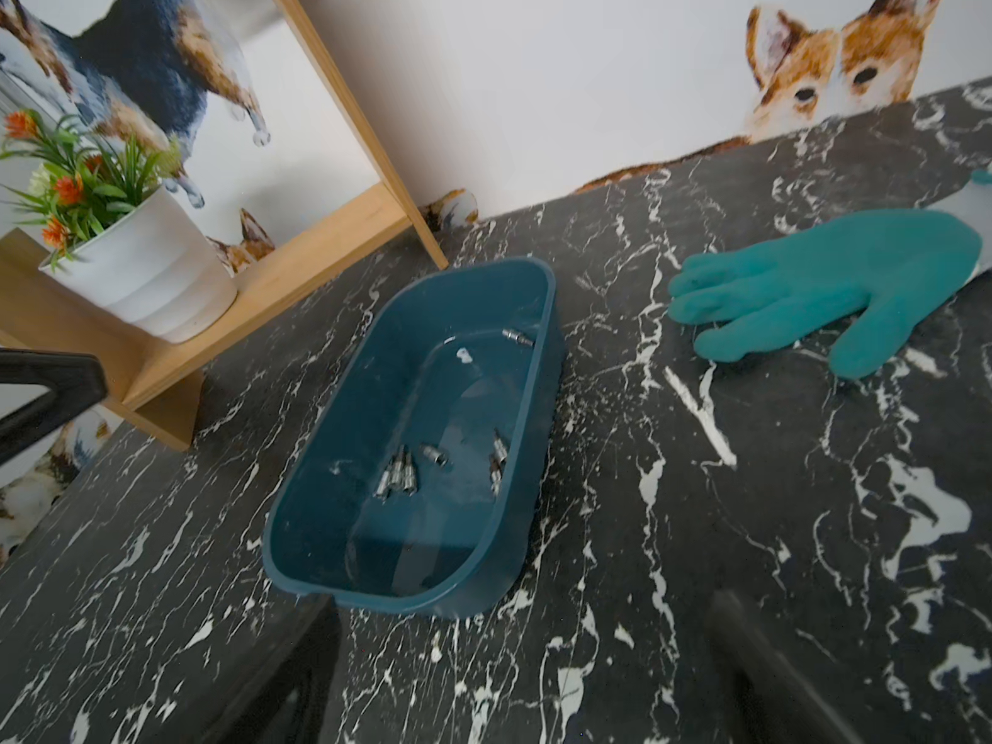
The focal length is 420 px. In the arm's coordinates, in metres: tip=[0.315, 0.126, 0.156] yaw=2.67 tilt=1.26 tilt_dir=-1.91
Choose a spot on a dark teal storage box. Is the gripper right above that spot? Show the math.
Dark teal storage box: pixel (431, 551)
Spot straight below the gripper: (646, 713)
Gap right in the image ≈ -0.125 m
Gap up in the image ≈ 0.084 m
Image right, in the arm's axes = (cos(yaw), sin(yaw)) = (cos(2.67), sin(2.67)) = (-0.891, 0.454)
Image up, in the arm's axes = (-sin(yaw), cos(yaw)) = (-0.454, -0.891)
Move = gap right × image right + gap up × image up = -0.125 × (-0.891, 0.454) + 0.084 × (-0.454, -0.891) = (0.073, -0.132) m
New position = tip + move = (0.315, 0.126) + (0.073, -0.132) = (0.388, -0.006) m
Distance to move = √(0.073² + (-0.132)²) = 0.151 m
Lined up (within 0.02 m)? 0.151 ≥ 0.02, so no
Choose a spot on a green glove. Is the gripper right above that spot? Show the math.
Green glove: pixel (889, 262)
Spot straight below the gripper: (646, 713)
Gap right in the image ≈ 0.192 m
Gap up in the image ≈ 0.200 m
Image right, in the arm's axes = (cos(yaw), sin(yaw)) = (cos(2.67), sin(2.67)) = (-0.891, 0.454)
Image up, in the arm's axes = (-sin(yaw), cos(yaw)) = (-0.454, -0.891)
Move = gap right × image right + gap up × image up = 0.192 × (-0.891, 0.454) + 0.200 × (-0.454, -0.891) = (-0.262, -0.091) m
New position = tip + move = (0.315, 0.126) + (-0.262, -0.091) = (0.053, 0.035) m
Distance to move = √((-0.262)² + (-0.091)²) = 0.277 m
Lined up (within 0.02 m)? 0.277 ≥ 0.02, so no
